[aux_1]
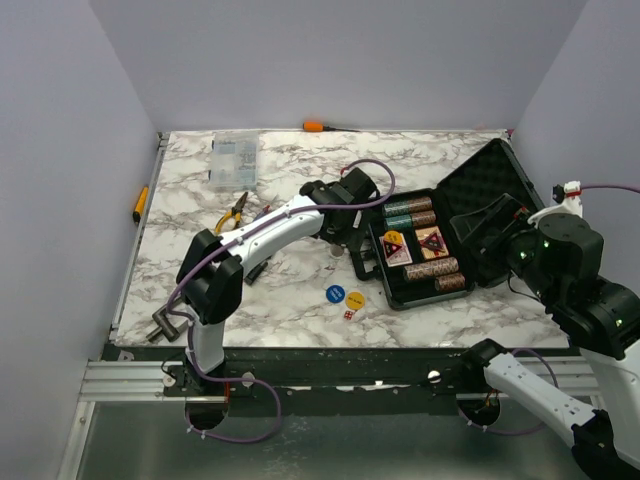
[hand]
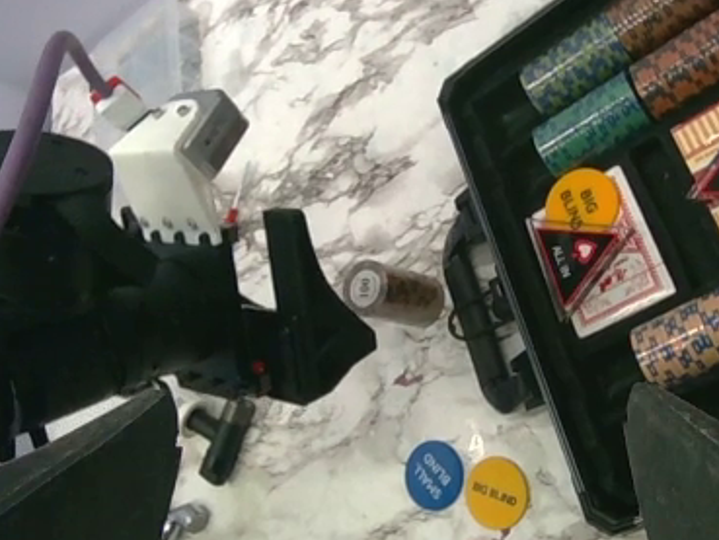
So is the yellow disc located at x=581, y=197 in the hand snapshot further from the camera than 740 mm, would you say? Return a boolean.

false

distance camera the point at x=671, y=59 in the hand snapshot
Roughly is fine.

433 mm

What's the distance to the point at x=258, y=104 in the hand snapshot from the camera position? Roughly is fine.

750 mm

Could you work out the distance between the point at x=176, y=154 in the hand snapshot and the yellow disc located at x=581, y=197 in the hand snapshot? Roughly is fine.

248 mm

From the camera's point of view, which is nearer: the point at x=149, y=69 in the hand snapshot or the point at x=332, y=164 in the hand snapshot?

the point at x=332, y=164 in the hand snapshot

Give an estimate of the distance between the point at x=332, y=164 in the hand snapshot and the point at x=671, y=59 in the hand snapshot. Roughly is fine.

312 mm

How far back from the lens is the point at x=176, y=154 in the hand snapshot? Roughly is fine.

360 mm

